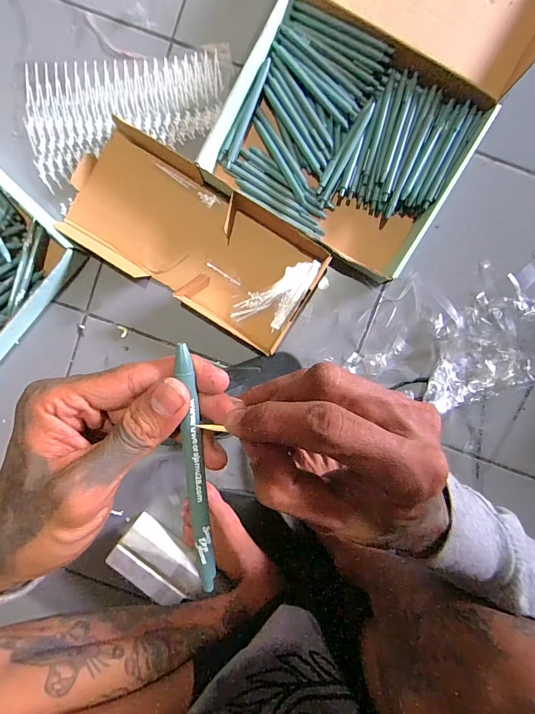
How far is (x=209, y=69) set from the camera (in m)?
0.49

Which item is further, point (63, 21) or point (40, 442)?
point (63, 21)

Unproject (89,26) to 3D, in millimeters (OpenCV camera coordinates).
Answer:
(-247, -458, 496)

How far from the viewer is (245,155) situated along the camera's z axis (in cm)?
49.6

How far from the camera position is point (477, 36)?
0.44 m

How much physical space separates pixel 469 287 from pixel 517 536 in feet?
1.27

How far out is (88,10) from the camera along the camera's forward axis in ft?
1.63

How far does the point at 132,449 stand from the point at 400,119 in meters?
0.52

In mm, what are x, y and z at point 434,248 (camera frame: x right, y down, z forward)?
(237, -154, 508)

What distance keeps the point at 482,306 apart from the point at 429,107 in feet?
0.89

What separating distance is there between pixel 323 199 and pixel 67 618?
0.54 metres

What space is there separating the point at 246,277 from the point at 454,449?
40.1cm

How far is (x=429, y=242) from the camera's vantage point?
0.51 metres

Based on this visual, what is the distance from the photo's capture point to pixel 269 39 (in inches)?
17.99

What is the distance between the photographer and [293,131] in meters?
0.49

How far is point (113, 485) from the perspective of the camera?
0.16 meters

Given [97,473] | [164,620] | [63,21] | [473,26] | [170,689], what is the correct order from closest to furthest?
[97,473]
[170,689]
[164,620]
[473,26]
[63,21]

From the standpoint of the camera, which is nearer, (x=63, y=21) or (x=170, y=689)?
(x=170, y=689)

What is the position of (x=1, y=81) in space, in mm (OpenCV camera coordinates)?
(-377, -390, 507)

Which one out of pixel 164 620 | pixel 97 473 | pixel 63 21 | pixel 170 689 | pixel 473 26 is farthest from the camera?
pixel 63 21

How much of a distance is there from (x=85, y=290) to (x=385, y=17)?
0.54 m

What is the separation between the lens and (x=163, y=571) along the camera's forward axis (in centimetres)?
52.1

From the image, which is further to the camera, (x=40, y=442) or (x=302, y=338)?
(x=302, y=338)
